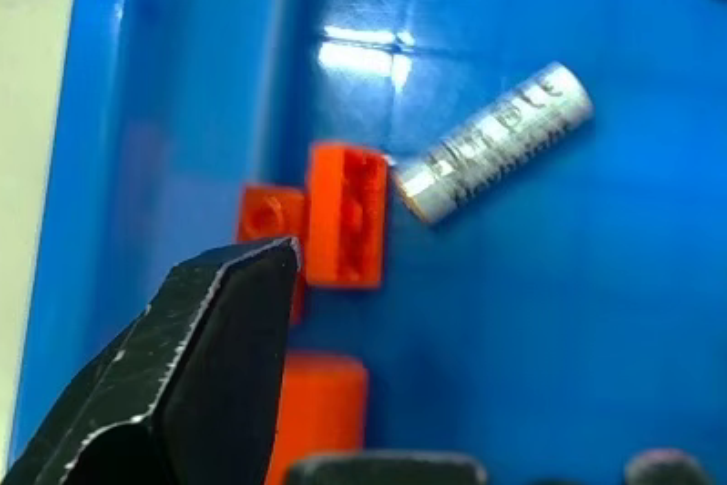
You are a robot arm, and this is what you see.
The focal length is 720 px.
Operator: Determine the physical width of the battery @ x=538, y=113.
Robot: 1.4 cm
Operator: How much length does the battery @ x=538, y=113 have?
a: 4.2 cm
b: 2.3 cm
Robot: a
Operator: Say the depth of the battery @ x=538, y=113.
a: 8.5 cm
b: 14.5 cm
Robot: b
